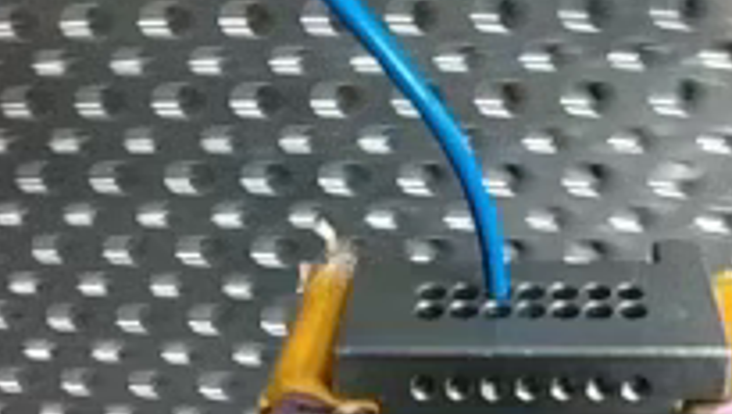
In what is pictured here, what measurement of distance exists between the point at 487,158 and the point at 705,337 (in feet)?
0.494

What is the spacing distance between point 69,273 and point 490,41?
0.431 ft

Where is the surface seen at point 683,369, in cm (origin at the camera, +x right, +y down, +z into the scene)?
(3.1, 1.6, 10.3)

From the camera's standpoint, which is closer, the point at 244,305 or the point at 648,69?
the point at 648,69

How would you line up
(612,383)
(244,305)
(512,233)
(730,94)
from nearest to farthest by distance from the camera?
(612,383) → (730,94) → (512,233) → (244,305)

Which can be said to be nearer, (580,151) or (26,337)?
(580,151)

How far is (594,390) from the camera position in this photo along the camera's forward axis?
0.106 m

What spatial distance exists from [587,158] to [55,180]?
138 millimetres

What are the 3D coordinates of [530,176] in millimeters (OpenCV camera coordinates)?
(39, -7, 251)

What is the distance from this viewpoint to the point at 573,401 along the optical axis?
106mm

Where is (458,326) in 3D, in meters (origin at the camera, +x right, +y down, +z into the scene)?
(0.009, 0.012, 0.110)

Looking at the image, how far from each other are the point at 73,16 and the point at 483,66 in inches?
3.96

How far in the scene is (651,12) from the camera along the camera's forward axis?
22.7 centimetres

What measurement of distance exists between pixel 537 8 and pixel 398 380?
14.4 centimetres

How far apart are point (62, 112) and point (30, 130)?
0.035ft

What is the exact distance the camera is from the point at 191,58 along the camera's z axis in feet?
0.864

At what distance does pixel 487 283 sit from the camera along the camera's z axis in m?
0.115

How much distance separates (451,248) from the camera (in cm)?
26.4

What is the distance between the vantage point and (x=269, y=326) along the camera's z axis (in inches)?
11.36

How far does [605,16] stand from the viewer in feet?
0.758

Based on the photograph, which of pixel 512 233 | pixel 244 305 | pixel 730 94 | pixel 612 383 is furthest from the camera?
pixel 244 305

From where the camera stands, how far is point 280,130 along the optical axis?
0.264 meters

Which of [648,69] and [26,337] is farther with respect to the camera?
[26,337]
